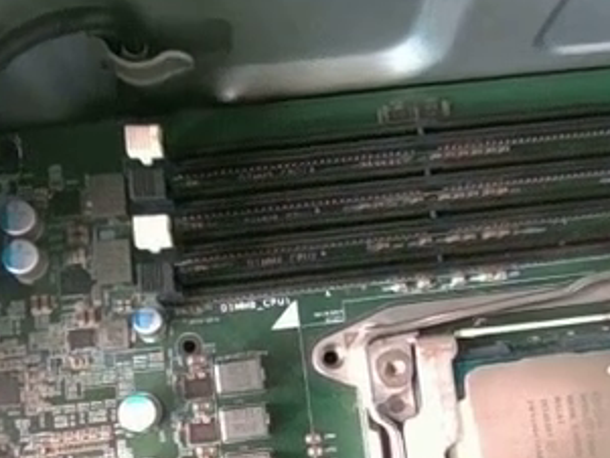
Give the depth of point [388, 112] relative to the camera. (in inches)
Close to 7.8 inches.
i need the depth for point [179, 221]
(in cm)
Its depth is about 18.5 centimetres.
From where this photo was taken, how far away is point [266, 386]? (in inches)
That's 7.1 inches.
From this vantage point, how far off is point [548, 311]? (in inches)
It's roughly 7.3 inches from the lens.
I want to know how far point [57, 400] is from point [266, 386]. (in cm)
Looks like 4.7 centimetres.
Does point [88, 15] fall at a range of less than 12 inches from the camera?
yes
